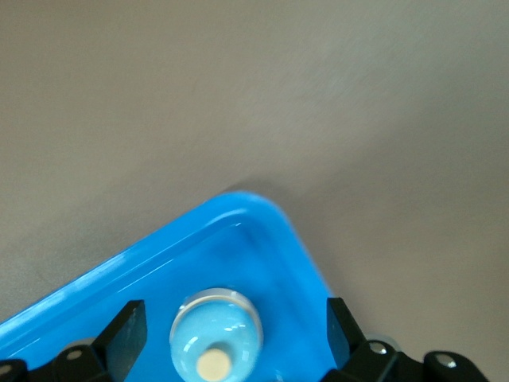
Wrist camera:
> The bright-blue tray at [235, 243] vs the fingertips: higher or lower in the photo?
higher
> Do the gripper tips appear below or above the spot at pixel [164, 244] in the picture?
below
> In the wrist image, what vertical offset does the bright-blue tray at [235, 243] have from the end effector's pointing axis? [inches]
up 0.6 inches
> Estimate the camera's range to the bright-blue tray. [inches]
8.9 inches
